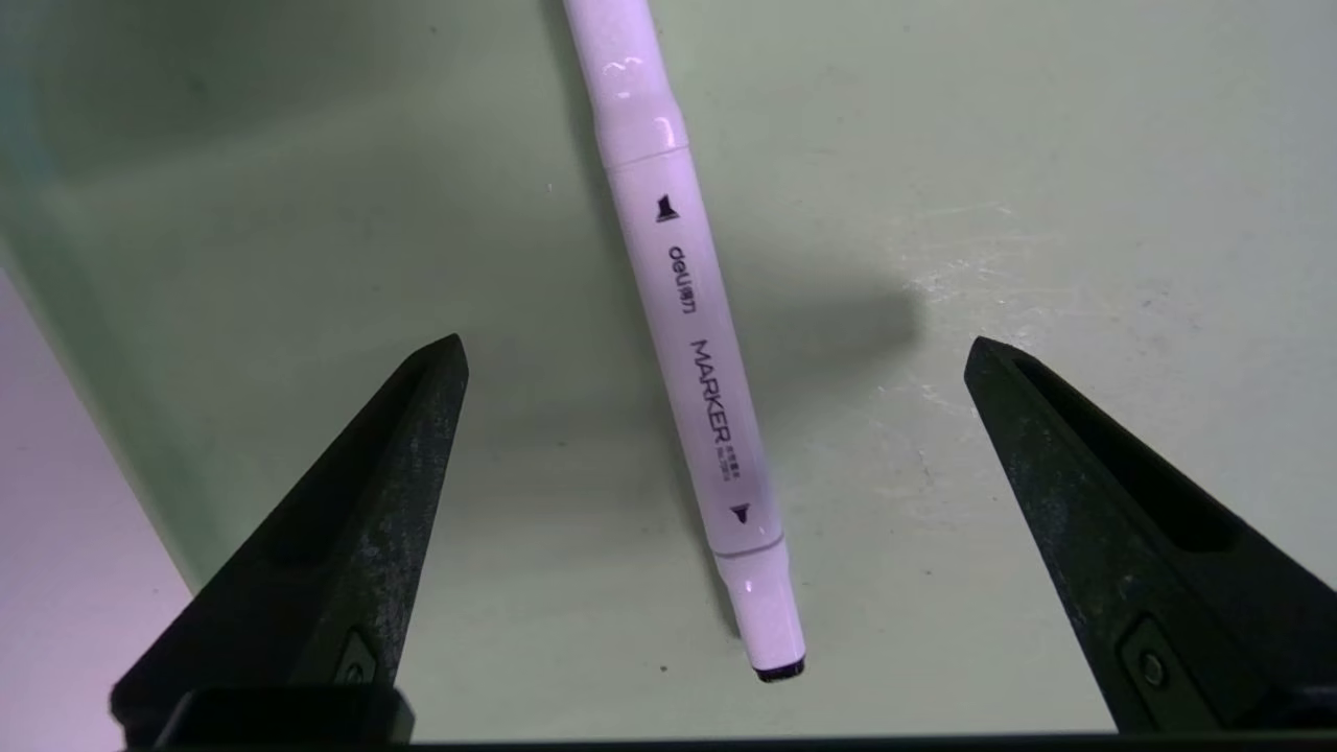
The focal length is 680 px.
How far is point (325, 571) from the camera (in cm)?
7.2
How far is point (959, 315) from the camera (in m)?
0.143
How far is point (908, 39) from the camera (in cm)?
12.7
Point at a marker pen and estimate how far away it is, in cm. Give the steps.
Position in the image: (689, 345)
Edge pixels: (654, 344), (734, 325)
Span in the image = sqrt((734 - 654)**2 + (344 - 325)**2) = 82 px
Physical span ~ 1.5 cm
Depth = focal length * physical span / span in the image = 680 * 1.5 / 82 = 12.4 cm
